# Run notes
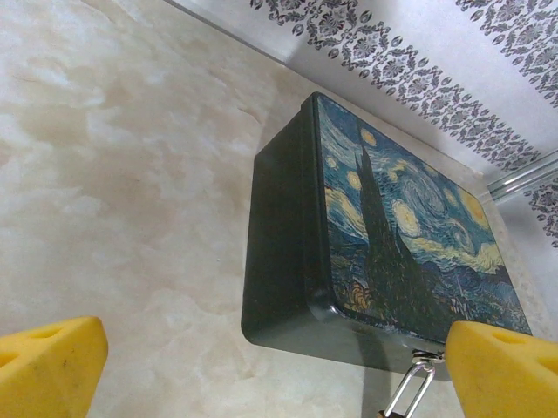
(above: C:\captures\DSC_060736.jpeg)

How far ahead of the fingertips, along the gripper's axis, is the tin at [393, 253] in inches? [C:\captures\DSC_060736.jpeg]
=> 4.7
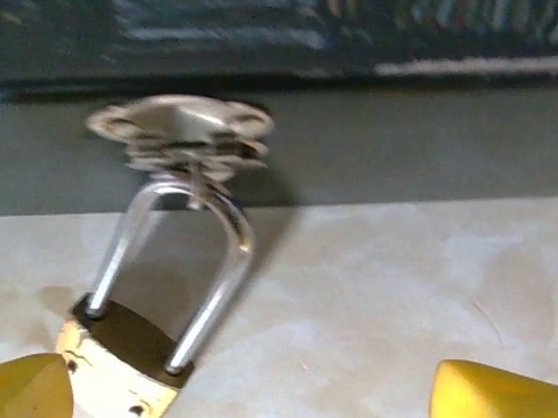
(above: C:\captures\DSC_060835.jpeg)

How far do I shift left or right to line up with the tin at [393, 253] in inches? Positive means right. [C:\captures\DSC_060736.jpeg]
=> +3.0
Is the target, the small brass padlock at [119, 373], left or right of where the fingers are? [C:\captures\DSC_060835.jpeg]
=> left
